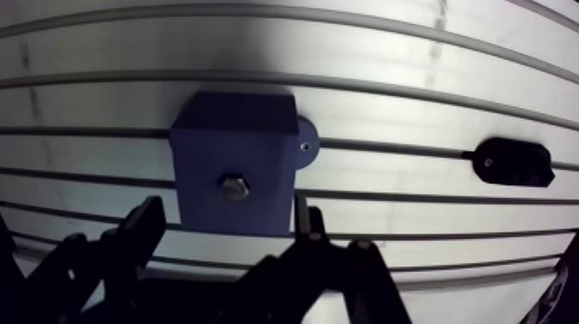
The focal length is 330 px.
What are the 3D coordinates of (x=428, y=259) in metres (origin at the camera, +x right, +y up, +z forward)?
(0.162, -0.101, 0.341)

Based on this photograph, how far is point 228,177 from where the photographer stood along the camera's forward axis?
19.5 cm

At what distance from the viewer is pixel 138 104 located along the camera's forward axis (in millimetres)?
243

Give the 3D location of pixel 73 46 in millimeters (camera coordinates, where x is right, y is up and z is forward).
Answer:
(-172, 100, 213)

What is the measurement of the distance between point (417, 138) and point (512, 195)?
151mm

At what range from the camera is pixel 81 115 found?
0.801 feet

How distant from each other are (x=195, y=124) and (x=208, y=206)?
0.054 meters

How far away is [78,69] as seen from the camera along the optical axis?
22.3cm

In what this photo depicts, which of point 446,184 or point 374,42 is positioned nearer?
point 374,42

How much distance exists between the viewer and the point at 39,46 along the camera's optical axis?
0.682 ft

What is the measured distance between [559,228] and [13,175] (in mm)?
692

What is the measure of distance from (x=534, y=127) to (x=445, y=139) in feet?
0.353

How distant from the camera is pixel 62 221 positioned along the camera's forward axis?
0.307 metres

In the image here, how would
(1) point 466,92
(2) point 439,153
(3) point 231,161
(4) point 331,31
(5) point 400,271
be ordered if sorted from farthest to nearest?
1. (5) point 400,271
2. (2) point 439,153
3. (1) point 466,92
4. (4) point 331,31
5. (3) point 231,161

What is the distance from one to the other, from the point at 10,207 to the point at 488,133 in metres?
0.530

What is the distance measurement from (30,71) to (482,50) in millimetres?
390

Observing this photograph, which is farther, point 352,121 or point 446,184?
point 446,184

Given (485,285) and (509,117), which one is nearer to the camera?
(509,117)

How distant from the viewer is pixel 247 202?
20.7 centimetres

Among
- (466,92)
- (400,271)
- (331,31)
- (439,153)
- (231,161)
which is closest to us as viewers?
(231,161)

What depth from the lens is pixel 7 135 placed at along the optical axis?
250 mm

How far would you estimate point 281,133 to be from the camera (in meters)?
0.185

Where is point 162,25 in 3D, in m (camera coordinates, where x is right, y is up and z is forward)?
(-0.090, 0.106, 0.211)
